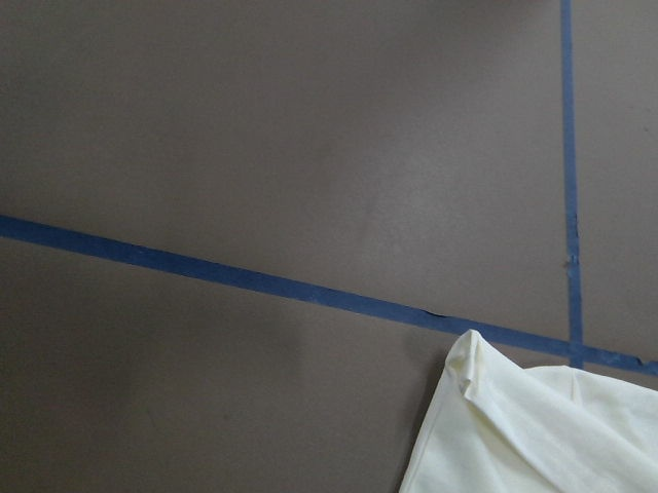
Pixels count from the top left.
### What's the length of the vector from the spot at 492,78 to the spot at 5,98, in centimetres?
It's about 30 cm.

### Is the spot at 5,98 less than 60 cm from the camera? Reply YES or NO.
YES

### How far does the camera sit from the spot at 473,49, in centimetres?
I'd say 34 cm.

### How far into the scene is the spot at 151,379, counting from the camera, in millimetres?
Looks like 216 mm.

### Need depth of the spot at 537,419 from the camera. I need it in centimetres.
It's about 26 cm away.

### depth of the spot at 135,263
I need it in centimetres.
Close to 23 cm.

